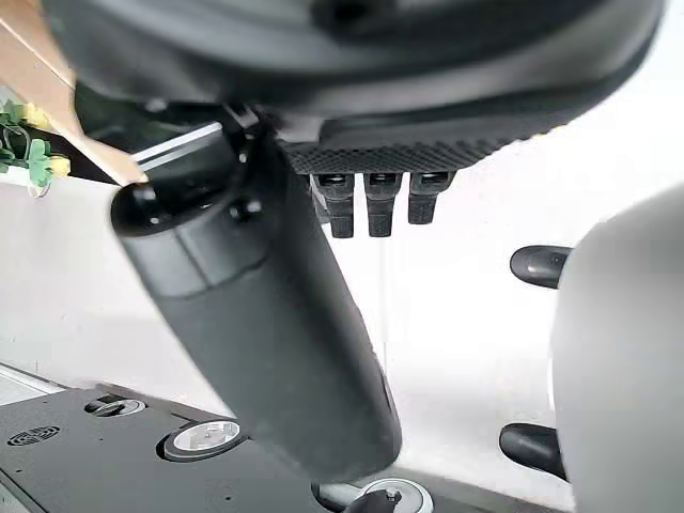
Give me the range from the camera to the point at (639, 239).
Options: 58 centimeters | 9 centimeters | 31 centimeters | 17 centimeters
17 centimeters

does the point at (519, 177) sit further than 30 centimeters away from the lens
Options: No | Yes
Yes

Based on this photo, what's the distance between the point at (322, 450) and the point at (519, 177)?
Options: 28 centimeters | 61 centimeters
61 centimeters

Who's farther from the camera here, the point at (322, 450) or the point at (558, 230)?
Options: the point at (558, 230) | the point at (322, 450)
the point at (558, 230)

